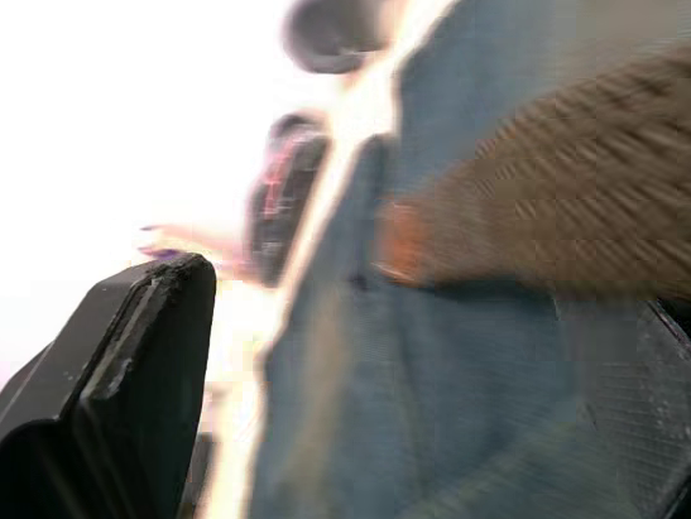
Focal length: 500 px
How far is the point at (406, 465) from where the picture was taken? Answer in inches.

6.9 inches

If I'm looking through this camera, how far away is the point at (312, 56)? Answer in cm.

54.6 centimetres

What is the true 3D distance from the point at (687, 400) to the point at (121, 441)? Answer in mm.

69 millimetres

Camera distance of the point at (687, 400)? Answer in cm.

5.9 centimetres

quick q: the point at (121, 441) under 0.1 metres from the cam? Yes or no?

yes

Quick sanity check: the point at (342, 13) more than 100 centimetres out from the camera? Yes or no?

no

